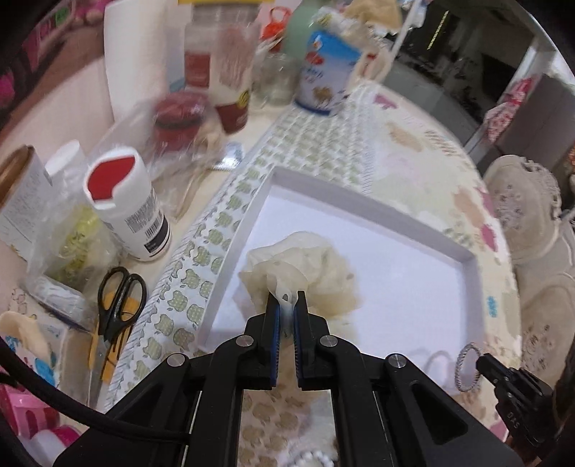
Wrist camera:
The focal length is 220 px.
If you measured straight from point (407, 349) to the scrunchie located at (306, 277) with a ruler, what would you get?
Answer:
Roughly 16.8 cm
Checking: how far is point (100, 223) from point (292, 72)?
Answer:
Roughly 41.1 cm
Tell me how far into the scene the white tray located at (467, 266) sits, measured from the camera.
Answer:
Roughly 26.7 cm
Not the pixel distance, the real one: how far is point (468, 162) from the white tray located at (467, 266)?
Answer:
Roughly 51.3 cm
